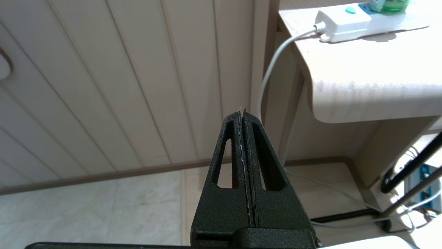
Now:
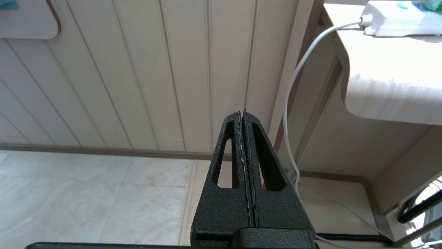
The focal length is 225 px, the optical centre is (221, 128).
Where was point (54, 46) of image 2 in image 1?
[9, 85]
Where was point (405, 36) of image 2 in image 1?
[357, 38]
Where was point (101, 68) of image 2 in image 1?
[66, 99]
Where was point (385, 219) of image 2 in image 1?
[370, 192]
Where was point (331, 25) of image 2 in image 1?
[289, 34]
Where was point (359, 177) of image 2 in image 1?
[341, 157]
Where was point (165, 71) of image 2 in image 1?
[135, 90]
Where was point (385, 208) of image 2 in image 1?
[368, 182]
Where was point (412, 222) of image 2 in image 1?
[394, 190]
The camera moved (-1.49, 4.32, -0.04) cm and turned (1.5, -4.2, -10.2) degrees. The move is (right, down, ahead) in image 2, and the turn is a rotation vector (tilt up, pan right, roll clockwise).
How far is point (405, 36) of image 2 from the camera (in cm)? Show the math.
In image 1: (357, 38)
Lens distortion: small
Corrected for the turn = (357, 38) rotated by (-1.5, 4.2, 10.2) degrees = (393, 68)
Parallax in y = 68 - 36 = 32 px
Pixels from centre = 68 - 128 = -60 px
Depth = (focal length * move down - pixels from centre * move ahead) / parallax = (225 * 4.32 - (-60) * (-0.04)) / 32 = (972 - 2.4) / 32 = 969.6 / 32 = 30.3 cm
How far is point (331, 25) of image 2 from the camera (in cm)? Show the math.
In image 1: (289, 34)
Lens distortion: small
Corrected for the turn = (289, 34) rotated by (-1.5, 4.2, 10.2) degrees = (322, 53)
Parallax in y = 53 - 25 = 28 px
Pixels from centre = 53 - 128 = -75 px
Depth = (focal length * move down - pixels from centre * move ahead) / parallax = (225 * 4.32 - (-75) * (-0.04)) / 28 = (972 - 3) / 28 = 969 / 28 = 34.6 cm
